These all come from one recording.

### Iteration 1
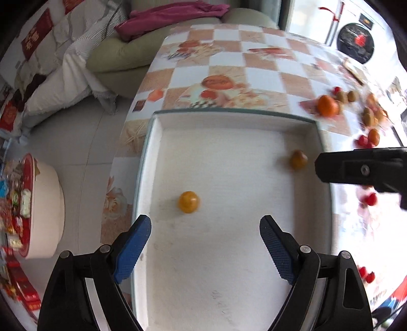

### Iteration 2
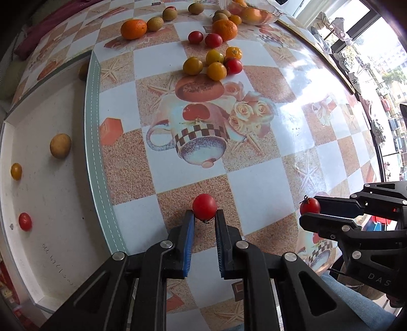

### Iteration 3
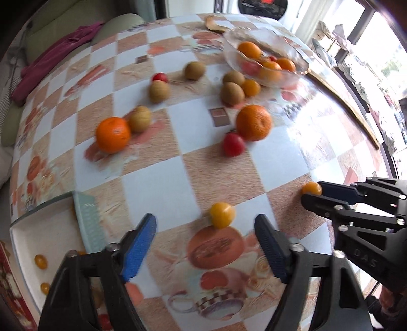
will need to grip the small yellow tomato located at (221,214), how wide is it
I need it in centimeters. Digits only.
2.2
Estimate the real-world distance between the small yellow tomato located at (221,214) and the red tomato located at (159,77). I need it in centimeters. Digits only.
16.8
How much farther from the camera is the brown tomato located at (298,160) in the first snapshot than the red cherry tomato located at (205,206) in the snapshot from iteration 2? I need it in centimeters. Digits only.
4.9
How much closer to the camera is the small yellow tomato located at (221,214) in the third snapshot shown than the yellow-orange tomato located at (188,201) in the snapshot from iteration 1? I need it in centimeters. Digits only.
2.9
